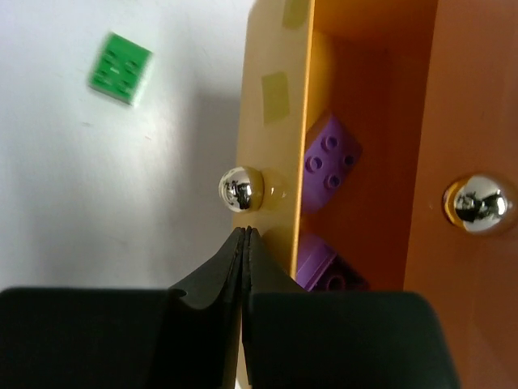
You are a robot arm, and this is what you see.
(1) Do you know how wide the green lego @ x=123, y=61 is, in centimetres? Answer in JSON.
Solution: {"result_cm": 3.3}
(2) Let me know the depth of the drawer @ x=418, y=76. Use centimetres. Answer in JSON.
Solution: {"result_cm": 20.5}
